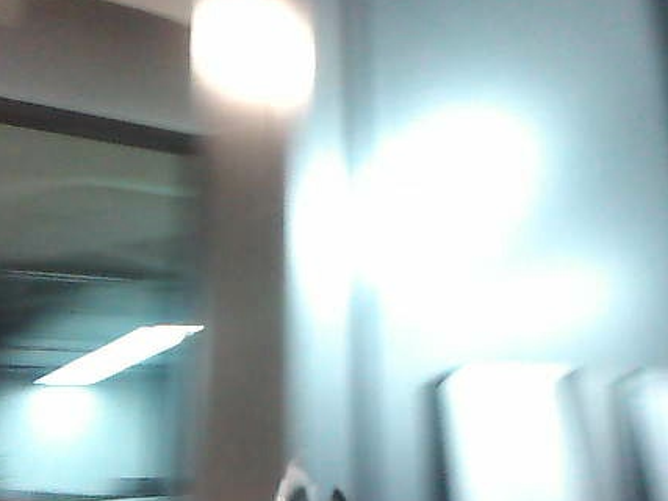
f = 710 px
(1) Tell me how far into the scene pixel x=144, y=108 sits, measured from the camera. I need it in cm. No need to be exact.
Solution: about 238 cm
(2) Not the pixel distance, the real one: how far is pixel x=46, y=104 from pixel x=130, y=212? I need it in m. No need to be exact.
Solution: about 0.51 m
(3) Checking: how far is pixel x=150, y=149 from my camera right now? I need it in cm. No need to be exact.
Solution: about 275 cm
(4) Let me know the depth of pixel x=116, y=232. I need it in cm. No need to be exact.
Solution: about 267 cm
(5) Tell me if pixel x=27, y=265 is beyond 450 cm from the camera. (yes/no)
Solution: no
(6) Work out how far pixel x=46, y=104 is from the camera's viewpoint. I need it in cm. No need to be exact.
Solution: about 233 cm
